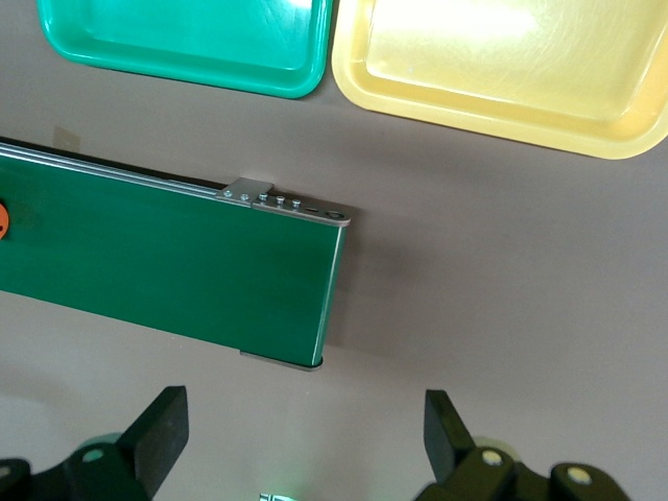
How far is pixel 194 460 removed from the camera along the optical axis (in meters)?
0.59

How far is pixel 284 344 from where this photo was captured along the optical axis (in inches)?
15.34

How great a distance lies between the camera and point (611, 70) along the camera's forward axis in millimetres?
314

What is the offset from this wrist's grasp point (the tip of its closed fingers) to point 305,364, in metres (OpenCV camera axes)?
(-0.020, 0.051, 0.232)

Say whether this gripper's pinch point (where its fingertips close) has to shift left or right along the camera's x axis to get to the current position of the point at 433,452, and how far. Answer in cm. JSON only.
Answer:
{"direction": "right", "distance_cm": 4.3}

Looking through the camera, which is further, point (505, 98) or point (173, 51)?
point (173, 51)

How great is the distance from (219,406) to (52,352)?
241 millimetres

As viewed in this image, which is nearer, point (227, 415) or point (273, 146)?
point (273, 146)

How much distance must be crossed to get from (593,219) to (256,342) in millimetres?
333

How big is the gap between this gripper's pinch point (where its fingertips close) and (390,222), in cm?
25.5

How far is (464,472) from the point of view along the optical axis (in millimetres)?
99

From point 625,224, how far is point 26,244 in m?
0.56

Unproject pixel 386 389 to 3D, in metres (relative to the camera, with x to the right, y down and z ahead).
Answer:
(0.059, 0.163, 0.479)

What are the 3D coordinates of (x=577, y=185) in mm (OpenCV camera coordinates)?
(212, -59, 352)

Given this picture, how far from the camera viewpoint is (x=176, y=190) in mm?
345

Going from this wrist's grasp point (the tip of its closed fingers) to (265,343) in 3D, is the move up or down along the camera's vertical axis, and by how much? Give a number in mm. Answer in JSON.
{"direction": "down", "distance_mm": 29}

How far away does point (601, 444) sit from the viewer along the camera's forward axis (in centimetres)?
46.1

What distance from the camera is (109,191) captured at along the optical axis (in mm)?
352

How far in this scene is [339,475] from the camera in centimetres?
55.4

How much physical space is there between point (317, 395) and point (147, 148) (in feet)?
1.12

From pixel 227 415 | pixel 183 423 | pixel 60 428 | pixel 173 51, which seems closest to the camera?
pixel 183 423

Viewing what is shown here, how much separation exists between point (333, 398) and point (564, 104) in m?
0.39

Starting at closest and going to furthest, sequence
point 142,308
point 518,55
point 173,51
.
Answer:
point 518,55
point 173,51
point 142,308

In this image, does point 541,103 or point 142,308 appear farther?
point 142,308

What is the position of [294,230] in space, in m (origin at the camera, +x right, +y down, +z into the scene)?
(-0.035, -0.019, 0.339)

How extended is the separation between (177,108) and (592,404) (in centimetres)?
53.3

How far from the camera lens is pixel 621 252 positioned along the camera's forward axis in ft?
1.21
